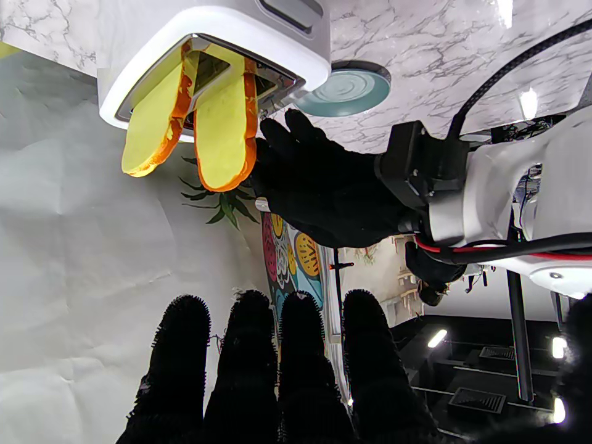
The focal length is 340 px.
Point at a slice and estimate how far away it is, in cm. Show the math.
Pixel: (227, 113)
Edges: (226, 85), (226, 190)
Size in pixels = 190 - 85 = 105 px
True size ≈ 8.7 cm
Depth = focal length × true size / size in pixels = 340 × 8.7 / 105 = 28.2 cm
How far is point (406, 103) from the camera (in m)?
0.730
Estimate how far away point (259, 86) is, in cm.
28.9
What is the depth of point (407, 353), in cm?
506.0
